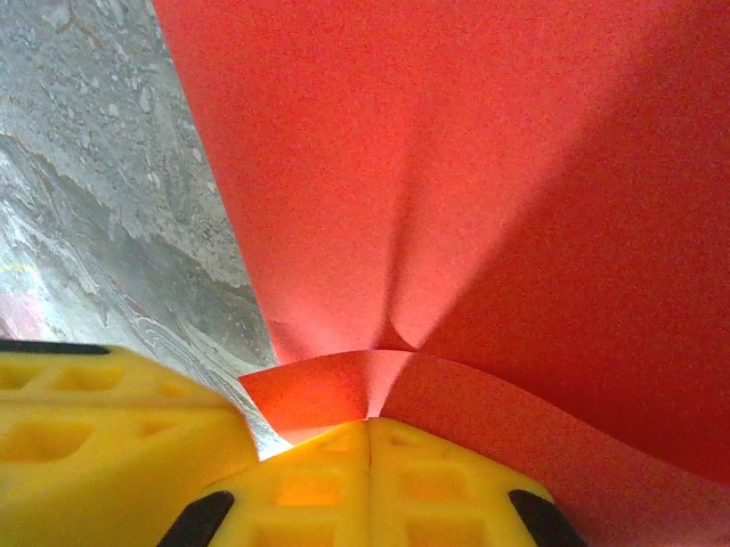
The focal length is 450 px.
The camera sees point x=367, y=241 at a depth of 7.3 cm.
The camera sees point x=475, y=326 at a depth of 6.7 cm.
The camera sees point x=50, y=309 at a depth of 22.6 cm.
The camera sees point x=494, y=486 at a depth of 6.4 cm.
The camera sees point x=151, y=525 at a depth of 6.4 cm.
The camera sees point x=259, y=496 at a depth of 6.3 cm.
